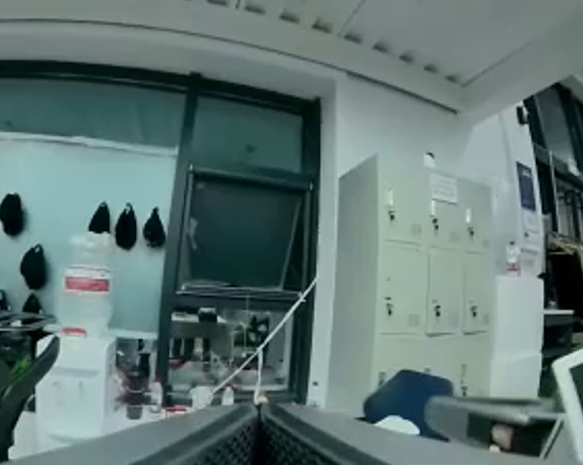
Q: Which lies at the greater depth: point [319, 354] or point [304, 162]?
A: point [304, 162]
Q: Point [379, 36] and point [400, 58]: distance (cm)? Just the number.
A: 39
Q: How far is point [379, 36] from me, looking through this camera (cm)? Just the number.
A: 256
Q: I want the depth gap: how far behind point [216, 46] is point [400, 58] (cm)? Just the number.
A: 53
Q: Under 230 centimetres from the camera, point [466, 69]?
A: No.
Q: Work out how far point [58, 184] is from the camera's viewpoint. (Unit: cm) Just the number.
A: 204
